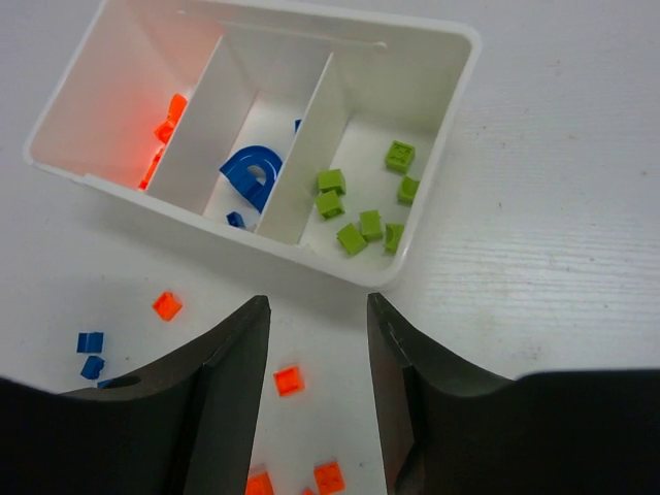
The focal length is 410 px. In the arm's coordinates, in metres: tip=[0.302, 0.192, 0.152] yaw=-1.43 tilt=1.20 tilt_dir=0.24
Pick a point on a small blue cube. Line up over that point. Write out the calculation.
Small blue cube: at (93, 366)
Going straight down, the gripper lands at: (377, 338)
Gap right in the image ≈ -0.221 m
Gap up in the image ≈ -0.014 m
Image right, in the arm's axes = (cos(yaw), sin(yaw)) = (cos(-1.43), sin(-1.43)) = (0.140, -0.990)
Image up, in the arm's axes = (-sin(yaw), cos(yaw)) = (0.990, 0.140)
Move = gap right · image right + gap up · image up = -0.221 · (0.140, -0.990) + (-0.014) · (0.990, 0.140) = (-0.045, 0.217) m
New position = tip + move = (0.302, 0.192) + (-0.045, 0.217) = (0.257, 0.409) m
Length of the move = √((-0.045)² + 0.217²) = 0.222 m
Already lined up (within 0.02 m)? 0.222 ≥ 0.02, so no
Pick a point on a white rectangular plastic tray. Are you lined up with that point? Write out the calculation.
White rectangular plastic tray: at (369, 79)
Going straight down, the gripper lands at: (377, 338)
Gap right in the image ≈ 0.013 m
Gap up in the image ≈ 0.160 m
Image right, in the arm's axes = (cos(yaw), sin(yaw)) = (cos(-1.43), sin(-1.43)) = (0.140, -0.990)
Image up, in the arm's axes = (-sin(yaw), cos(yaw)) = (0.990, 0.140)
Move = gap right · image right + gap up · image up = 0.013 · (0.140, -0.990) + 0.160 · (0.990, 0.140) = (0.160, 0.010) m
New position = tip + move = (0.302, 0.192) + (0.160, 0.010) = (0.462, 0.202) m
Length of the move = √(0.160² + 0.010²) = 0.160 m
Lined up (within 0.02 m)? 0.160 ≥ 0.02, so no
